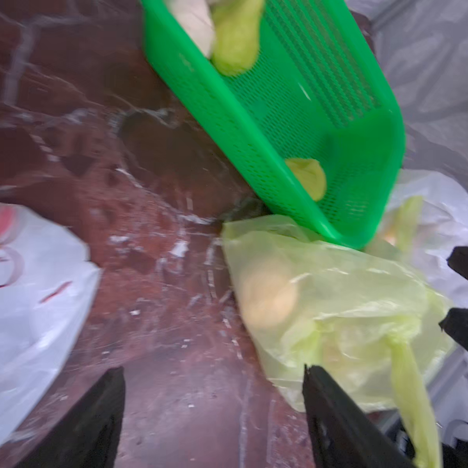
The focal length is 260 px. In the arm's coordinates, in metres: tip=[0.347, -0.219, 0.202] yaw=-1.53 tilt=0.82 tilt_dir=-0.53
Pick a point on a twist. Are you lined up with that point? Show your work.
Twist: at (396, 336)
Going straight down, the gripper lands at: (118, 322)
Offset right in the picture ≈ 0.251 m
Offset up in the picture ≈ -0.016 m
Picture right, in the arm's axes = (cos(yaw), sin(yaw)) = (cos(-1.53), sin(-1.53)) = (0.041, -0.999)
Picture up, in the arm's axes = (-sin(yaw), cos(yaw)) = (0.999, 0.041)
Move = offset right * picture right + offset up * picture up = 0.251 * (0.041, -0.999) + (-0.016) * (0.999, 0.041) = (-0.006, -0.251) m
New position = tip + move = (0.347, -0.219) + (-0.006, -0.251) = (0.341, -0.470) m
Distance to move = sqrt((-0.006)^2 + (-0.251)^2) = 0.251 m
Lined up (within 0.02 m)? 0.251 >= 0.02, so no
